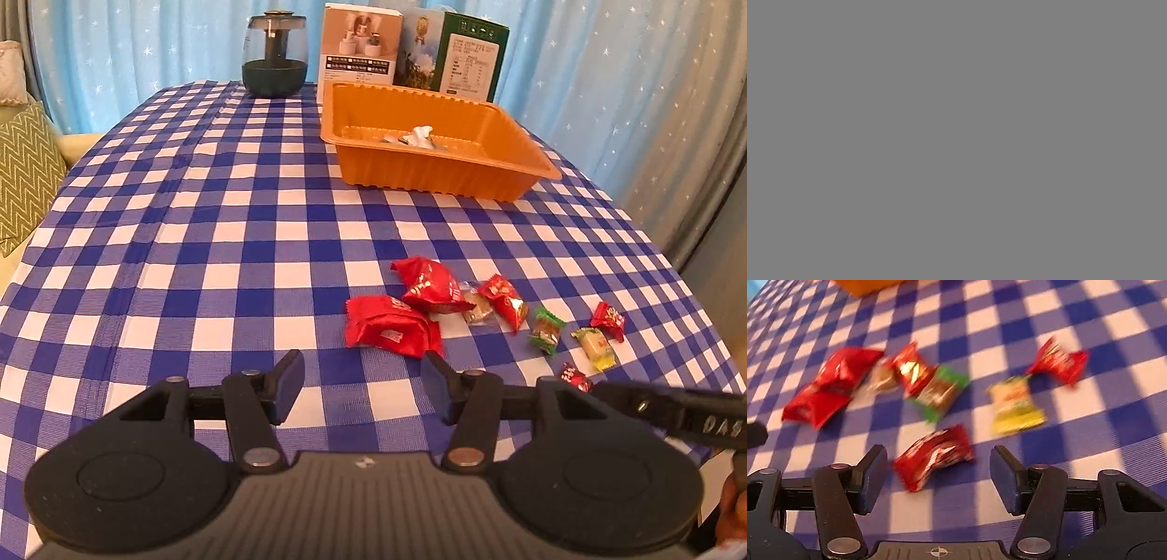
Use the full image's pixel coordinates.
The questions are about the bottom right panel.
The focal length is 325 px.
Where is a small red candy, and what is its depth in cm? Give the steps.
Position in the image: (933, 456)
Edge pixels: (898, 476), (969, 436)
Apparent size = sqrt((969 - 898)**2 + (476 - 436)**2) = 81 px
Physical size ~ 4.9 cm
Distance = focal length * physical size / apparent size = 325 * 4.9 / 81 = 19.7 cm
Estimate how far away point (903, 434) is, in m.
0.230
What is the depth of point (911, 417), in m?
0.238
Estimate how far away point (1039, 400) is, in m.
0.202
